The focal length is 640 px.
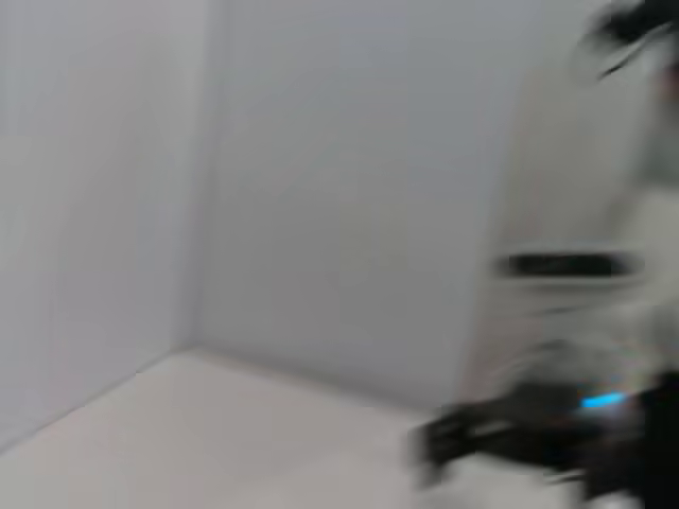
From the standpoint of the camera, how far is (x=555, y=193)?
1646 mm

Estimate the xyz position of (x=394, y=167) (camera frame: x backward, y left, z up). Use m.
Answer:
(-0.819, -0.078, 0.115)

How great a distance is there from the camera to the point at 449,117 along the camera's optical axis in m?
0.803

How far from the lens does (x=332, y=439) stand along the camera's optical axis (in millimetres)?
795

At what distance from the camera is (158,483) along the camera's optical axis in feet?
2.076

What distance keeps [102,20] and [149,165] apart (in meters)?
0.192

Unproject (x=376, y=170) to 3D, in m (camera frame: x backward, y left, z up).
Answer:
(-0.822, -0.055, 0.112)

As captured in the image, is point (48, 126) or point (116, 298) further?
point (116, 298)

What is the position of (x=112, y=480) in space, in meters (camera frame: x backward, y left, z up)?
(-0.620, 0.209, -0.212)

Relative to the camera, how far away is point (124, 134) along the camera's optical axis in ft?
2.345

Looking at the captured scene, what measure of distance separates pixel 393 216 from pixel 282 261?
0.157 metres

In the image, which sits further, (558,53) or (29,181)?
(558,53)

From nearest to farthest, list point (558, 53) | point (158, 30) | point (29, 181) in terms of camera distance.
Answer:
point (29, 181), point (158, 30), point (558, 53)

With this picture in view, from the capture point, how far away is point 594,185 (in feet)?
5.316

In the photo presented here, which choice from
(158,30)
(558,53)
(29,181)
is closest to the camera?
(29,181)

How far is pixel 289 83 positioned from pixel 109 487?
1.658ft

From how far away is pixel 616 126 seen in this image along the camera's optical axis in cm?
157.1

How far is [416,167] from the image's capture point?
81.6 cm

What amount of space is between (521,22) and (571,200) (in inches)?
37.35

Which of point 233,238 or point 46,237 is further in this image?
point 233,238

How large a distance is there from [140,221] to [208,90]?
7.42 inches

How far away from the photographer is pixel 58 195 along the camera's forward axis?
0.623 m

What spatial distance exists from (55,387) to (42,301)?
0.357ft
